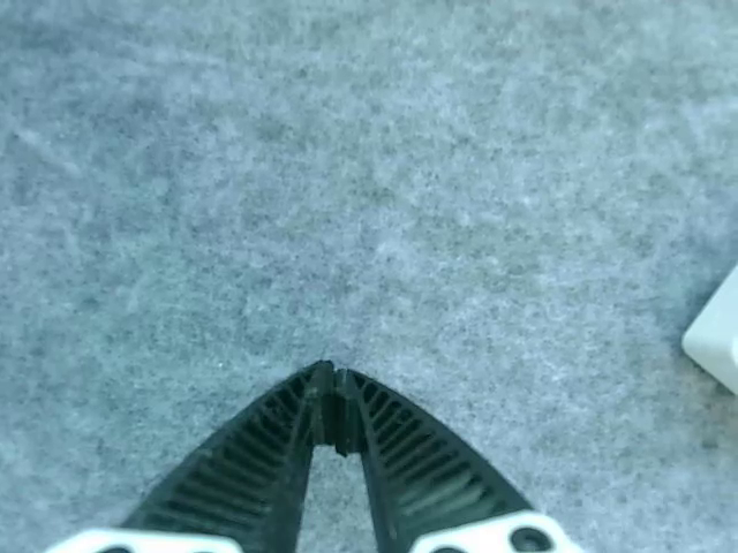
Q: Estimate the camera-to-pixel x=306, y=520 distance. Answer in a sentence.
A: It's 13.2 centimetres away.
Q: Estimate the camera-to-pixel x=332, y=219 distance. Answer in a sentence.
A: It's 13.7 centimetres away.
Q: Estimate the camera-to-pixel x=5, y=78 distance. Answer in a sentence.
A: It's 14.0 centimetres away.
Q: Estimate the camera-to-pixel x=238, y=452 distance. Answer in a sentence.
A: It's 9.2 centimetres away.
